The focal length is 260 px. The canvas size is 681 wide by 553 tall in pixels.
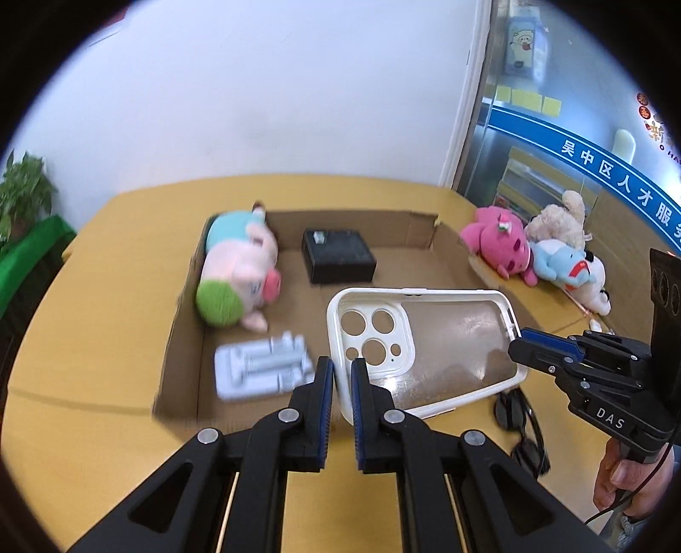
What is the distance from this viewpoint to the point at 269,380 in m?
0.260

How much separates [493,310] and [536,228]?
630mm

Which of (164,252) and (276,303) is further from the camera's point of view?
(164,252)

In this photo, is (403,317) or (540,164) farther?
(540,164)

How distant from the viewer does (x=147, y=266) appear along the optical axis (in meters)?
0.385

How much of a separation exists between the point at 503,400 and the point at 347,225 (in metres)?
0.387

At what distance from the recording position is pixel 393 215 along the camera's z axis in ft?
1.589

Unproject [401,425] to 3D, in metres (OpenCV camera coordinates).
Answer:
(0.018, 0.041, 0.073)

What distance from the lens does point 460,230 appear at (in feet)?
2.239

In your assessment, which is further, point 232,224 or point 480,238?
point 480,238

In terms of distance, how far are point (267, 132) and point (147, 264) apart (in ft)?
1.917

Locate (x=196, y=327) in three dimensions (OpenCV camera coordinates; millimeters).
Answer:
(-172, 39, 273)

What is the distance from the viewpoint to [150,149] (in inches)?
23.58

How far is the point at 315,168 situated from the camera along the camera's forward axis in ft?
2.789

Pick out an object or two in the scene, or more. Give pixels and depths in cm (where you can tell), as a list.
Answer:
- open cardboard box (383,281)
- white phone case (425,344): 15.8 cm
- grey plastic tray (263,366): 26.3 cm
- pink pig plush (243,276): 27.1 cm
- black box (339,255): 39.6 cm
- yellow table (85,383)

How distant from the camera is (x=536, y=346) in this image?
0.143 metres

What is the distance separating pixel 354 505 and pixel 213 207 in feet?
2.190

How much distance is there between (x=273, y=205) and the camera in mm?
619
